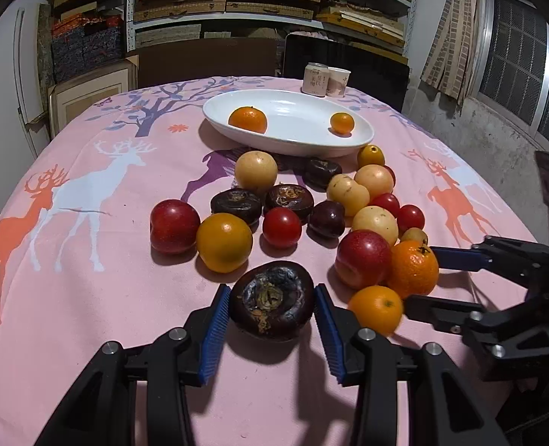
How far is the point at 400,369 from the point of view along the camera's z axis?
0.195ft

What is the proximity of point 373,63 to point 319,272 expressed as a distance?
167.7cm

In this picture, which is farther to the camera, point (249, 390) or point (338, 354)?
point (249, 390)

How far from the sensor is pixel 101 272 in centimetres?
13.4

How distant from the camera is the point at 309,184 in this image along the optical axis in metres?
0.24

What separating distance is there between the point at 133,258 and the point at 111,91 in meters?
1.38

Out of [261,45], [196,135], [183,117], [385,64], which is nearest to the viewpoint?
[196,135]

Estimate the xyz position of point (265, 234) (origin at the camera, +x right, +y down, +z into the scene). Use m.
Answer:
(-0.006, 0.009, 0.167)

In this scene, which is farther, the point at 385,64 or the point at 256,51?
the point at 385,64

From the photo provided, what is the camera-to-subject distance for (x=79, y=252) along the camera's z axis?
142mm

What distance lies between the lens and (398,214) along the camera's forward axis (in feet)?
0.65

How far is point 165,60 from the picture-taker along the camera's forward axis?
3.222ft

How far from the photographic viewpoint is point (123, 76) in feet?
2.99

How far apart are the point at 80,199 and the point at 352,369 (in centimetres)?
27.4

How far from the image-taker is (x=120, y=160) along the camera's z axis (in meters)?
0.24

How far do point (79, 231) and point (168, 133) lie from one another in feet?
0.67

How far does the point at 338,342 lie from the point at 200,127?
33.5 centimetres

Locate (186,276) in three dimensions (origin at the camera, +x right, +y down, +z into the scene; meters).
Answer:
(-0.061, 0.036, 0.149)

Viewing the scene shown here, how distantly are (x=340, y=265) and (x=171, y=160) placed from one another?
222mm

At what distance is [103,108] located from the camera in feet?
1.35

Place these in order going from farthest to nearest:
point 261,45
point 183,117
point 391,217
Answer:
point 261,45 > point 183,117 > point 391,217

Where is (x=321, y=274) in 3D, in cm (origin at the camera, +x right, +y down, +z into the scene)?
(3.4, 3.7, 16.3)

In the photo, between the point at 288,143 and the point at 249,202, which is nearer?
the point at 249,202
